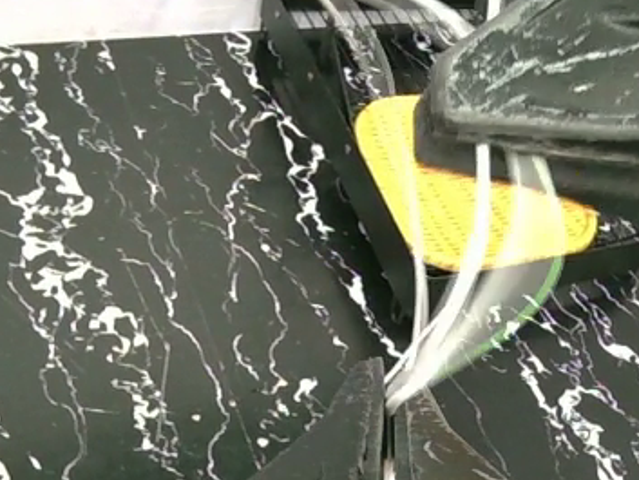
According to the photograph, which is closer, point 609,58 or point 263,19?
point 609,58

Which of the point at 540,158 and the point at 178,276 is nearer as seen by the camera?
the point at 540,158

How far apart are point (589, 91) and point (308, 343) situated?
0.458 m

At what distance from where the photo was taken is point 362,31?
2.672 feet

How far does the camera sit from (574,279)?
0.616m

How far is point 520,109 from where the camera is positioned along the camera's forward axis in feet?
0.342

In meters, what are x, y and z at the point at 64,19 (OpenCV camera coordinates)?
(-0.235, -0.204, 0.704)

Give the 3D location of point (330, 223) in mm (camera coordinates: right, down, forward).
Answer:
(11, -14, 631)

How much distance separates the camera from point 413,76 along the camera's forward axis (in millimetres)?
792

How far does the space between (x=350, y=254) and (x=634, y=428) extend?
0.280 meters

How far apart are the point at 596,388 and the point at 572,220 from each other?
0.484 ft

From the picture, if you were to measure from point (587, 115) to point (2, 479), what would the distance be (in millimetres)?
449

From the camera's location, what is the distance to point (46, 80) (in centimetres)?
68.0

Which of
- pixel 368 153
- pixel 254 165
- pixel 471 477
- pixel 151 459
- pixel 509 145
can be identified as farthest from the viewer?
pixel 254 165

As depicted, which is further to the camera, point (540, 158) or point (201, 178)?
point (201, 178)

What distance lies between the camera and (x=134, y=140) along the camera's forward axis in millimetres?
653

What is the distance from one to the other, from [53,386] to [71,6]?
0.377 m

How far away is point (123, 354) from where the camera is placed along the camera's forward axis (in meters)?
0.516

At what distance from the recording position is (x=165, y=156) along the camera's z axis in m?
0.647

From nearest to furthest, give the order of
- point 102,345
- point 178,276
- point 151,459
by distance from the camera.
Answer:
point 151,459 < point 102,345 < point 178,276

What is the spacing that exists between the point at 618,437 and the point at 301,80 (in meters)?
0.430

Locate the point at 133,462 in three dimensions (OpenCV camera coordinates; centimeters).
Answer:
(-12.1, 14.6, 46.7)

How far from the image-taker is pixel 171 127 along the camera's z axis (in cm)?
67.2
